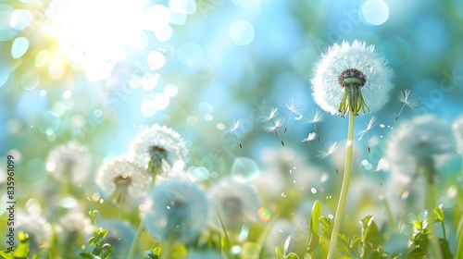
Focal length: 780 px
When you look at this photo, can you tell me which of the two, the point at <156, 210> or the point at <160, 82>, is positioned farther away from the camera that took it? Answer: The point at <160, 82>.
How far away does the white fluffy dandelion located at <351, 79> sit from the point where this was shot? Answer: About 40.4 cm.
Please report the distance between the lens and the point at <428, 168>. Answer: About 40.1 cm.
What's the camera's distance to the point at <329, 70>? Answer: About 42.1 cm.
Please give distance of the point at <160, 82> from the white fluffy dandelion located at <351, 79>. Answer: About 19.1 cm.
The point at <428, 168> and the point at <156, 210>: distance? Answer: About 15.5 cm.
